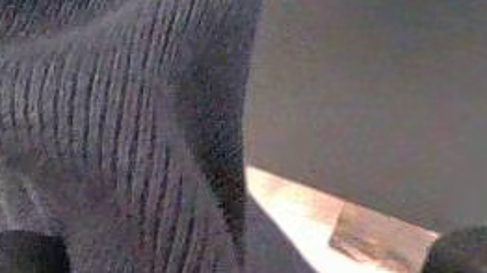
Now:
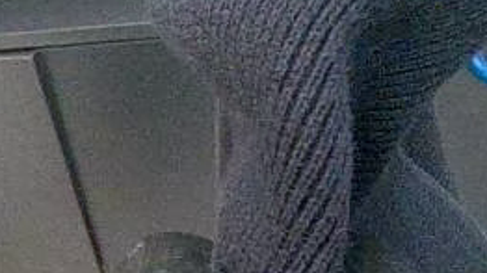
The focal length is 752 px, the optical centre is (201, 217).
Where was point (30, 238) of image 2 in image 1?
hidden
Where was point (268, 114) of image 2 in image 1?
moved
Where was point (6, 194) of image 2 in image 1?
hidden
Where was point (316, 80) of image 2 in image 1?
moved
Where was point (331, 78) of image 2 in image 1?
moved
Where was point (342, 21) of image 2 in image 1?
moved
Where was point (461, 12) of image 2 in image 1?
on the gripper
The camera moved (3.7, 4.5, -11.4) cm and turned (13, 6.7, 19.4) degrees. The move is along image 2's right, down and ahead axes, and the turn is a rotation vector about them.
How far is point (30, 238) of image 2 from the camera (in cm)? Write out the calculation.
In image 1: hidden, so can't triangulate
Estimated depth ≈ 88.6 cm
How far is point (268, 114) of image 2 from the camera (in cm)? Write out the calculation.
In image 1: it moved, so can't triangulate
Estimated depth ≈ 6.9 cm
